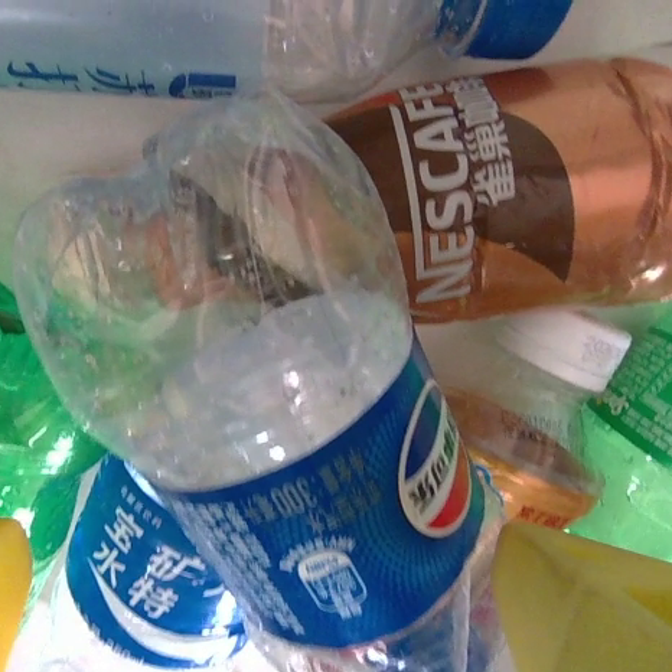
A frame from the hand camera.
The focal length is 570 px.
On a slide of this picture viewed from its printed side, which way from the crumpled Pepsi bottle at x=287, y=433 is the Nescafe bottle at x=518, y=201, right or left?
(1) left (2) right
(2)

For a narrow frame that holds only half the photo, right or left, which half should go in so the Nescafe bottle at x=518, y=201 is included?
(1) left (2) right
(2)

